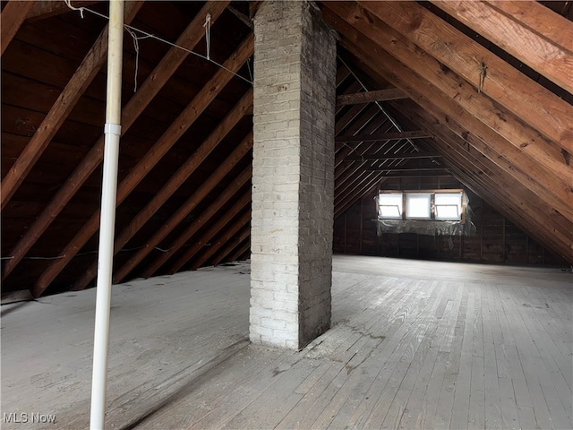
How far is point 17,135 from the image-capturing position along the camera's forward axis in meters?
2.97

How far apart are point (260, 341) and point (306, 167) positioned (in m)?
1.51

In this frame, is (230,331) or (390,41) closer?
(390,41)

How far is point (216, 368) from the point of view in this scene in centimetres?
250

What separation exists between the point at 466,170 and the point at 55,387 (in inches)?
273

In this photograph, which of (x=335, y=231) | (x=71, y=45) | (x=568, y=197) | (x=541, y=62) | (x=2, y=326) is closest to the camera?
(x=541, y=62)

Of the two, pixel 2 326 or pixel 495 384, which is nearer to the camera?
pixel 495 384

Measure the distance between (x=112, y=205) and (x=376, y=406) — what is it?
1790mm

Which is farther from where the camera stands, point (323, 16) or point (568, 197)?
point (323, 16)

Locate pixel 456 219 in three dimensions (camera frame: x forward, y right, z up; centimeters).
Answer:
(1053, 508, -12)

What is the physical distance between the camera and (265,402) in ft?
6.68

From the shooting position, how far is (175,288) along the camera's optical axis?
524 centimetres

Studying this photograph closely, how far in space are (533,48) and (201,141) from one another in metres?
3.67

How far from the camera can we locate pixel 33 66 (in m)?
2.72

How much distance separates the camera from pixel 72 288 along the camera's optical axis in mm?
4988

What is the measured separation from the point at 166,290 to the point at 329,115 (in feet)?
11.3

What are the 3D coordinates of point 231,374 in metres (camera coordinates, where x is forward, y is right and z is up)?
(2.42, -0.38, -1.09)

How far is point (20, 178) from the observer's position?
3.03 m

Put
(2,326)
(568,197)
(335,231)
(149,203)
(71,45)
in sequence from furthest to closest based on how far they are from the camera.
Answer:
1. (335,231)
2. (149,203)
3. (2,326)
4. (71,45)
5. (568,197)

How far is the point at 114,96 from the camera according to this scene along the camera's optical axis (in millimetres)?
1586

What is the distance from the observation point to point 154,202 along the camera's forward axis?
4480 mm

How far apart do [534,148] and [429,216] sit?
9.38 m

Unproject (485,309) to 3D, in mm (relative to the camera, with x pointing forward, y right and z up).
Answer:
(4320, 2449, -1161)
